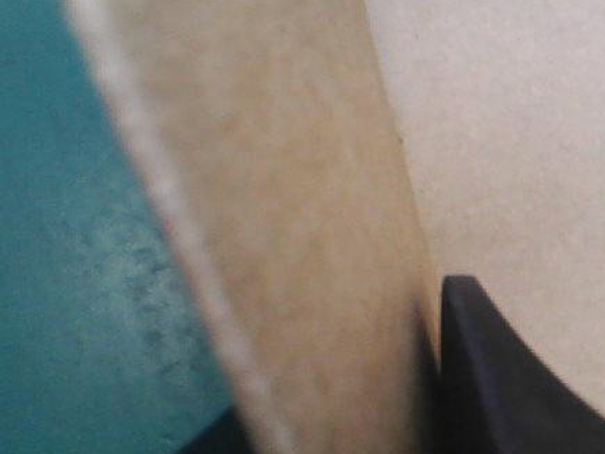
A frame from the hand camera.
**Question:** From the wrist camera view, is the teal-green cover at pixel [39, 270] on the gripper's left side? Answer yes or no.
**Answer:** Yes

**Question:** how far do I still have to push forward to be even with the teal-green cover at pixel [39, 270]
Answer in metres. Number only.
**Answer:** 0.057

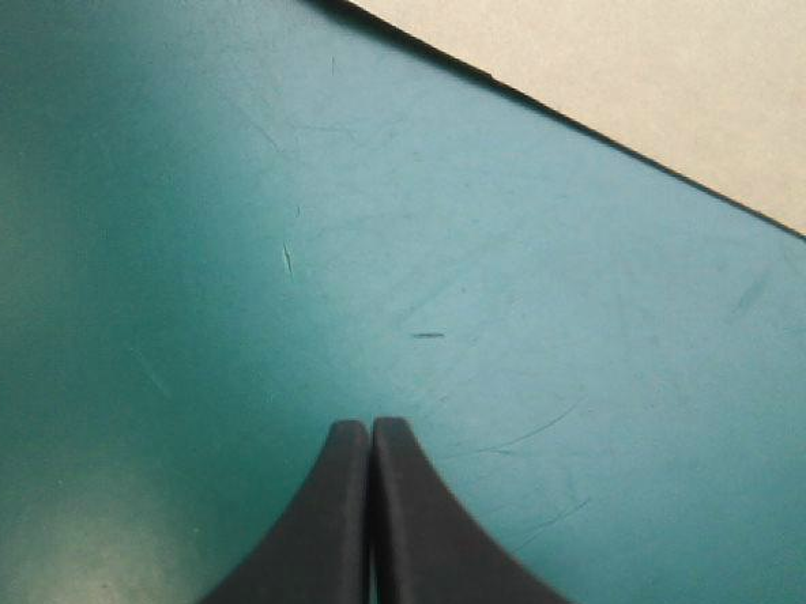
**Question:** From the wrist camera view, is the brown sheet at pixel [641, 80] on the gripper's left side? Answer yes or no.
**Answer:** No

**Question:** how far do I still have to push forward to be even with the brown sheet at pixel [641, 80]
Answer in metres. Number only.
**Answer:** 0.131

